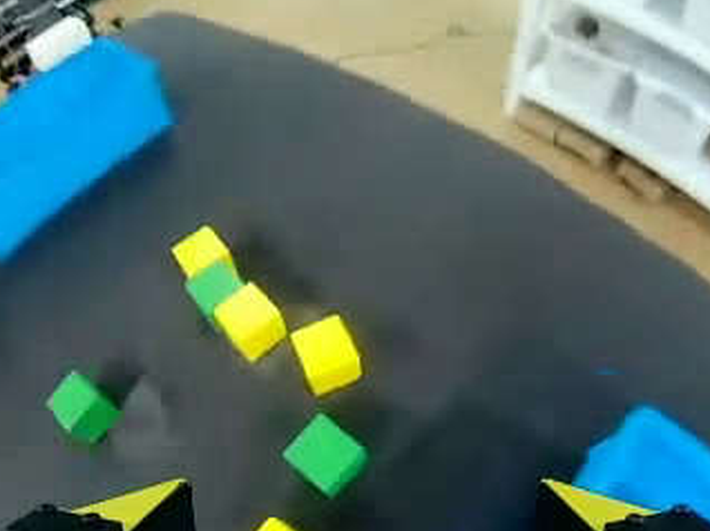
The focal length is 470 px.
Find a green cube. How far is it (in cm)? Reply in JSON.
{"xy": [324, 451], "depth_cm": 22.8}
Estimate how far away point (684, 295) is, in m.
0.299
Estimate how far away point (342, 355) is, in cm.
25.3
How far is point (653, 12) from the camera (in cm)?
90.1
